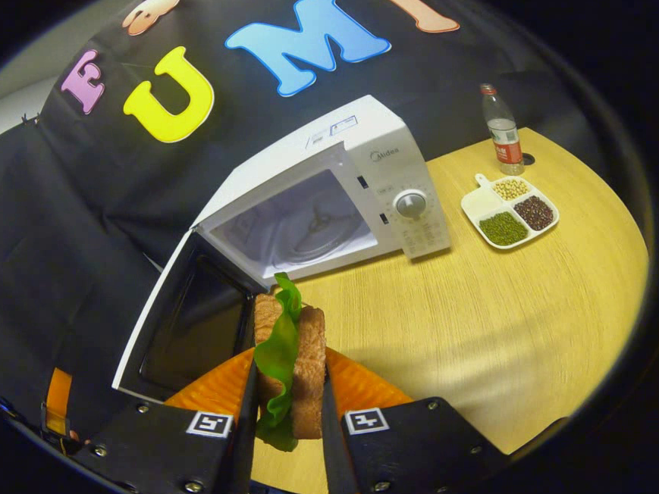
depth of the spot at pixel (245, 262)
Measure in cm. 47.9 cm.
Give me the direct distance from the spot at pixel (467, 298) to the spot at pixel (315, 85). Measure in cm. The distance is about 60.4 cm.
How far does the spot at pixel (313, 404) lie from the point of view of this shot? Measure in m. Estimated at 0.095 m.
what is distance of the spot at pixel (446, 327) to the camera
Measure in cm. It's 29.0 cm away.
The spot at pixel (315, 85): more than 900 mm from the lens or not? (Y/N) N
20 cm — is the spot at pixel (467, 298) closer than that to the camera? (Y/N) N
